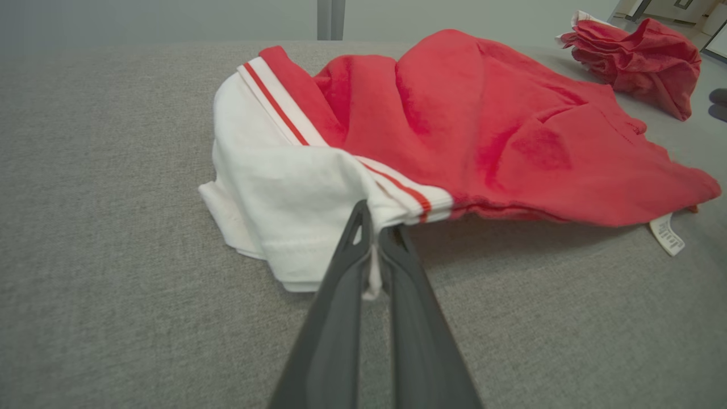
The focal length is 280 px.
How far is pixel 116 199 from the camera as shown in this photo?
0.138 meters

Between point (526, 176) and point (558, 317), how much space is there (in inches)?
3.43

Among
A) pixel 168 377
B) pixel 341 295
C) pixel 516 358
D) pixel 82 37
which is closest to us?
pixel 341 295

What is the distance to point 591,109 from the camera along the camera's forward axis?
26.3 centimetres

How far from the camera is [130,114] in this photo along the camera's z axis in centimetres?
18.2

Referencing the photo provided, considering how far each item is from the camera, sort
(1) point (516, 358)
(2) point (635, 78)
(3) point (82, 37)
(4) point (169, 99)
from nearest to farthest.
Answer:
1. (1) point (516, 358)
2. (4) point (169, 99)
3. (2) point (635, 78)
4. (3) point (82, 37)

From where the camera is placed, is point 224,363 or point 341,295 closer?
point 341,295

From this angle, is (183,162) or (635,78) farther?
(635,78)

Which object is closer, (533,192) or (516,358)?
(516,358)

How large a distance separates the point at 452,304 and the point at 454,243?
0.034 meters

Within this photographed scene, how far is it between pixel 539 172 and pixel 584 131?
100mm

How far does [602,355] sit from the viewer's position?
0.435ft

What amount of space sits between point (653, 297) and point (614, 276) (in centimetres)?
2.9

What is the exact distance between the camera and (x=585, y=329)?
0.451ft

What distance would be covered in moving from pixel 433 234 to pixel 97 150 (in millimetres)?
202

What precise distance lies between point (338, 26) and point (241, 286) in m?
0.652

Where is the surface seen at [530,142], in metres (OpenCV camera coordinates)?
(0.121, -0.038, 0.197)

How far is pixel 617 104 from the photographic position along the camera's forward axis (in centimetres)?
31.0

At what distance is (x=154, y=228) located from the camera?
131 millimetres

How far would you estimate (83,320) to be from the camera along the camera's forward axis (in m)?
0.103

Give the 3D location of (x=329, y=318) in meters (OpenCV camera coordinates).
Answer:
(-0.007, 0.027, 0.061)

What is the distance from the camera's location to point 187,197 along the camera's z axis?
144mm

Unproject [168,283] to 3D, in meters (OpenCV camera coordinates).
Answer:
(-0.084, 0.038, 0.117)
